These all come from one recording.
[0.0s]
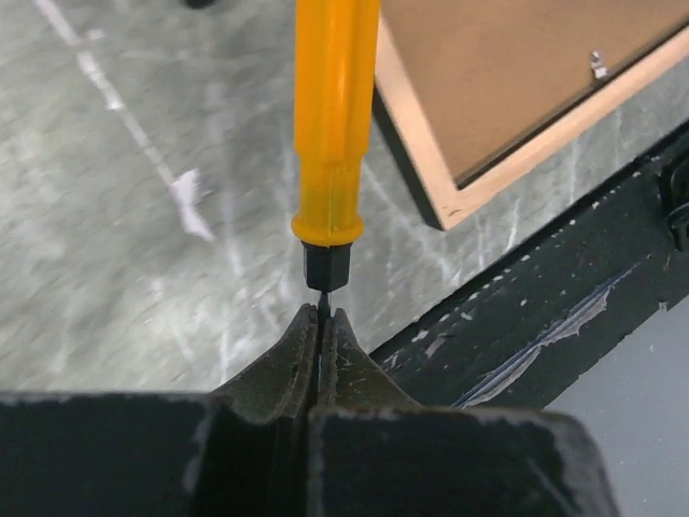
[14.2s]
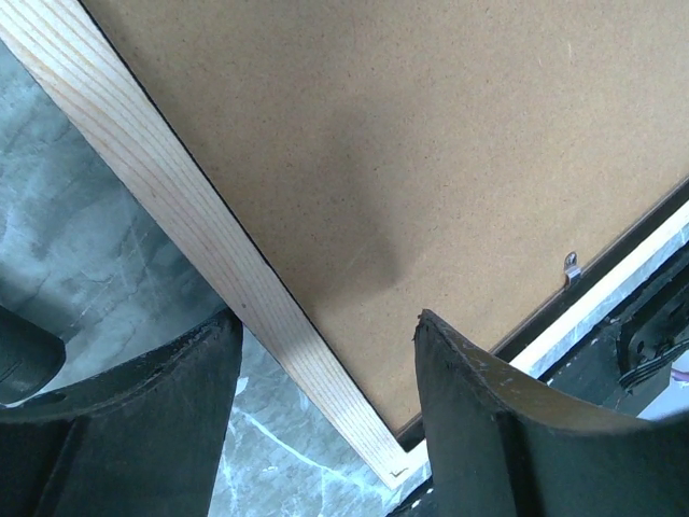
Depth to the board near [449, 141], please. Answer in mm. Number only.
151
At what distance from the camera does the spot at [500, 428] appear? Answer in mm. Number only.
65
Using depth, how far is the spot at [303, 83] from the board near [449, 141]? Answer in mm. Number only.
54
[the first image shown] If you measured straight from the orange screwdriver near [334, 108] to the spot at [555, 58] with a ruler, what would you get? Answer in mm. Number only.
194
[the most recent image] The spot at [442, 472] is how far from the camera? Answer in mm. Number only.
103
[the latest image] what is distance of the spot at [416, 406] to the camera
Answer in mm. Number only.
197
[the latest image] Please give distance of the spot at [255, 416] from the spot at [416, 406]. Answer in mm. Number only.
69
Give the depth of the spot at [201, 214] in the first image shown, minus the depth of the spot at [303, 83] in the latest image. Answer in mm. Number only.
84
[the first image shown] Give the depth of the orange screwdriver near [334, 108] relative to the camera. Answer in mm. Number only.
102
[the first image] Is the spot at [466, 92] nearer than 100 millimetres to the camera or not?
no
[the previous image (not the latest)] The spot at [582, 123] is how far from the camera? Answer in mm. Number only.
249
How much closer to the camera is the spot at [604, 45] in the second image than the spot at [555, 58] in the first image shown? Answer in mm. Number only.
74
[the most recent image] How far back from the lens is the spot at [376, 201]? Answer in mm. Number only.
148
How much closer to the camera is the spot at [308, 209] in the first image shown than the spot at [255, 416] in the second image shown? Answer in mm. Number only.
56
